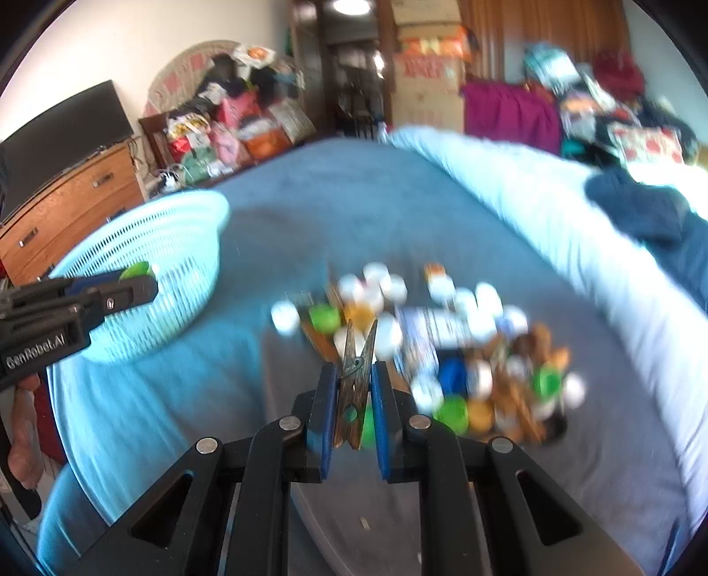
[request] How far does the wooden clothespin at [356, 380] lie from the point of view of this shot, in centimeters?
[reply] 11.2
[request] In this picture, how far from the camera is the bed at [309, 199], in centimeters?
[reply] 58.4
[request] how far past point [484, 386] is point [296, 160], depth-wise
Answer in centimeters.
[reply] 67.5
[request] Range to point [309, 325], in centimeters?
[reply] 28.8
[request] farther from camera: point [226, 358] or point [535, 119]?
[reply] point [535, 119]
